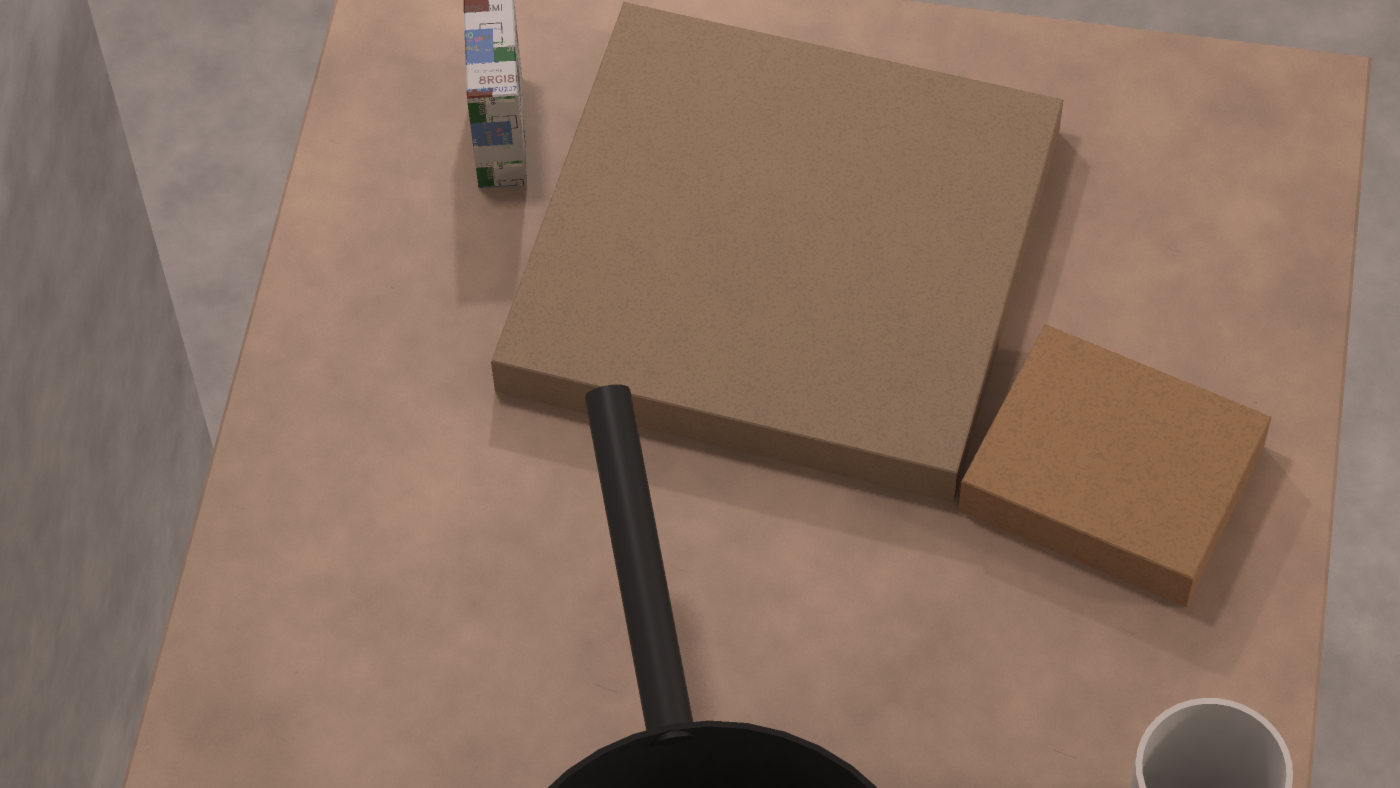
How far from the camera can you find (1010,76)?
6.188 ft

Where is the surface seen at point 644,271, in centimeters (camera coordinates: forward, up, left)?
(178.9, 6.3, 2.9)

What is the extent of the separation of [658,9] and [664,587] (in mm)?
408

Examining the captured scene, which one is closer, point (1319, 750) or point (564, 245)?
point (564, 245)

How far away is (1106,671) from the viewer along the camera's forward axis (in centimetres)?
170.5

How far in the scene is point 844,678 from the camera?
1.71 meters

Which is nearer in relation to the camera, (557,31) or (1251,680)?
(1251,680)

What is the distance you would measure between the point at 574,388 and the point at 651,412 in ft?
0.14

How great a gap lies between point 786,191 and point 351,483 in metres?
0.27

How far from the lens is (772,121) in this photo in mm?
1835

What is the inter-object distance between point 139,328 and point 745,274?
2.079ft

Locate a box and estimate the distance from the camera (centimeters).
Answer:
[783,249], 179.5 centimeters

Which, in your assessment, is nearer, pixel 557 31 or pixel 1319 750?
pixel 557 31

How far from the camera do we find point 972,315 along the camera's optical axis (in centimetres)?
177.2

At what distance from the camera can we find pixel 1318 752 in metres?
2.49

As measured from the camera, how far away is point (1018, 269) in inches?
71.27

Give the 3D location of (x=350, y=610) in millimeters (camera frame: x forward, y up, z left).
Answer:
(1729, -108, 174)

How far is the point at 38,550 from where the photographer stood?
2.12 m
